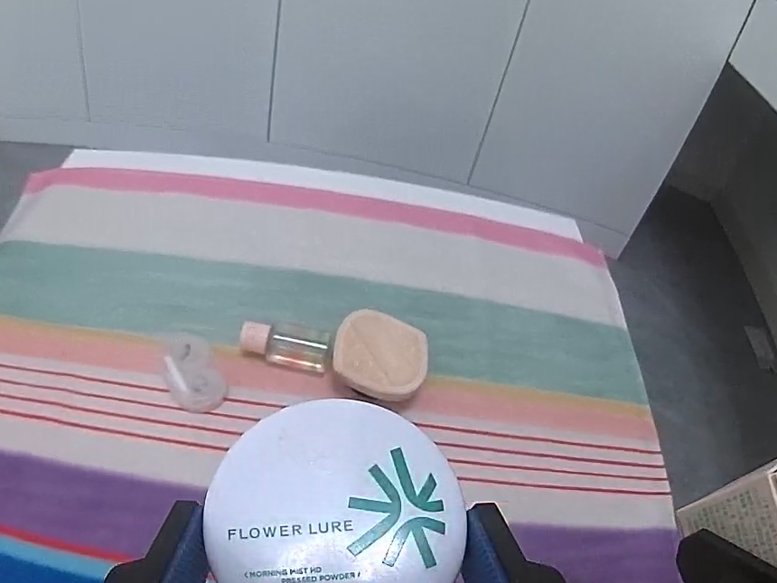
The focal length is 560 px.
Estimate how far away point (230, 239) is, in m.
0.457
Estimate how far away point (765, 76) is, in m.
0.709
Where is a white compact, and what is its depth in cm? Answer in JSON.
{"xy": [336, 550], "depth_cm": 10.7}
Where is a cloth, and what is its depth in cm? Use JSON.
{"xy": [246, 269], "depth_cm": 43.9}
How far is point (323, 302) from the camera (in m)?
0.429
